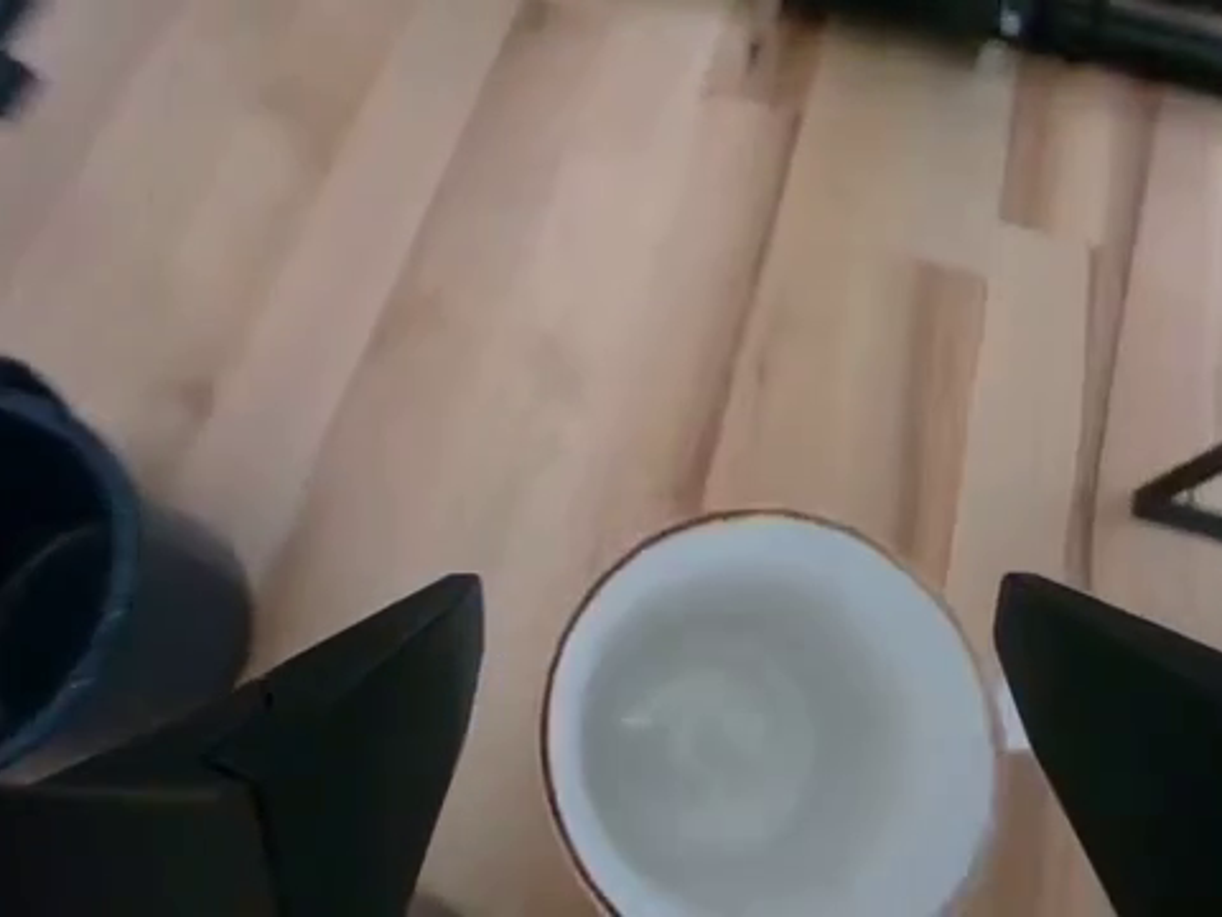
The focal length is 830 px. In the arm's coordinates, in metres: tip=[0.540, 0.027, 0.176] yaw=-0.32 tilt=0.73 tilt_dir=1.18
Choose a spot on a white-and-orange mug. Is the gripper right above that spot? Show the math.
White-and-orange mug: pixel (757, 727)
Where the gripper would land: (705, 669)
Gap right in the picture ≈ 0.011 m
Gap up in the picture ≈ -0.011 m
Picture right, in the arm's axes = (cos(yaw), sin(yaw)) = (cos(-0.32), sin(-0.32)) = (0.949, -0.315)
Picture up, in the arm's axes = (-sin(yaw), cos(yaw)) = (0.315, 0.949)
Move = gap right × picture right + gap up × picture up = 0.011 × (0.949, -0.315) + (-0.011) × (0.315, 0.949) = (0.007, -0.014) m
New position = tip + move = (0.540, 0.027) + (0.007, -0.014) = (0.547, 0.013) m
Distance to move = √(0.007² + (-0.014)²) = 0.016 m
Lined up (within 0.02 m)? 0.016 < 0.02, so yes
